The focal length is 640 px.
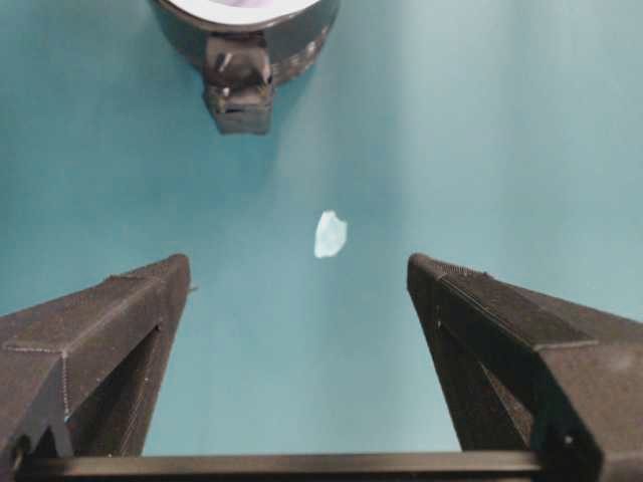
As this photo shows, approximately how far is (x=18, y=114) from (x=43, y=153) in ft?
0.061

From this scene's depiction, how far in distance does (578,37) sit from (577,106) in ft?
0.095

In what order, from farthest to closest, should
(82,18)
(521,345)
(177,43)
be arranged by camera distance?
1. (82,18)
2. (177,43)
3. (521,345)

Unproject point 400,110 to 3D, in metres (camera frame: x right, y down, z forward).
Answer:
(0.036, -0.050, 0.254)

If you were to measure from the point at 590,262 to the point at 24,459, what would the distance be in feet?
0.733

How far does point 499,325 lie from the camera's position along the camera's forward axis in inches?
4.35

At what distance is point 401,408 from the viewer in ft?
0.797

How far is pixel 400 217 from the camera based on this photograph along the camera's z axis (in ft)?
0.820

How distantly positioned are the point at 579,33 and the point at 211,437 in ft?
0.710

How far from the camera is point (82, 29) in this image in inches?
9.99

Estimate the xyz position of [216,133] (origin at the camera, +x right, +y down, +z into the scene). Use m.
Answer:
(-0.037, -0.041, 0.251)

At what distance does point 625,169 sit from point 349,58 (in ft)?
0.390

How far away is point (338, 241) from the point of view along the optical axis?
24.8cm

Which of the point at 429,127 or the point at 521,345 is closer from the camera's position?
the point at 521,345

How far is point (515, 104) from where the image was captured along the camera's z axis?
0.255 m

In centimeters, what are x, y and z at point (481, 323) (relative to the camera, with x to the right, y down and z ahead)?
(3.2, 1.6, 11.9)

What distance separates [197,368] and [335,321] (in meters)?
0.055

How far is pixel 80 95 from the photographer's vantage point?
0.824 ft

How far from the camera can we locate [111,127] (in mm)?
250

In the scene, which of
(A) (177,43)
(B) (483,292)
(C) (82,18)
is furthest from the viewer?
(C) (82,18)

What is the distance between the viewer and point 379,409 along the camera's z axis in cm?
24.3

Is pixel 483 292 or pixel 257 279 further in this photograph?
pixel 257 279

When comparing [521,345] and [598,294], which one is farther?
[598,294]
